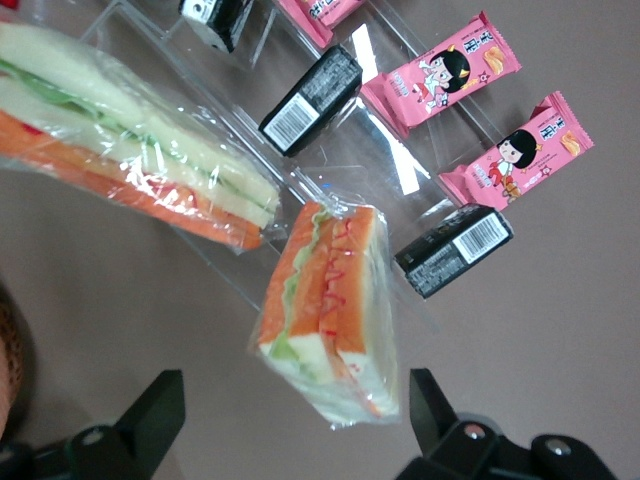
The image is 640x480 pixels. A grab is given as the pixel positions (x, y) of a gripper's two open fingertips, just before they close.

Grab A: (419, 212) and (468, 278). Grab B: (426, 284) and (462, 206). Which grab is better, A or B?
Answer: A

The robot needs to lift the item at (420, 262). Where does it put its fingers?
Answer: [[426, 209], [461, 281]]

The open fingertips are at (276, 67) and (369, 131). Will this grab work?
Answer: Yes

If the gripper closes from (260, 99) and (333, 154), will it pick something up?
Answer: Yes

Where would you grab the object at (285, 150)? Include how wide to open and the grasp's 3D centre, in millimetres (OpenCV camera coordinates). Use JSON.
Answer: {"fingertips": [[285, 83], [338, 138]], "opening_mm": 52, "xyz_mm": [-9, -90, 269]}

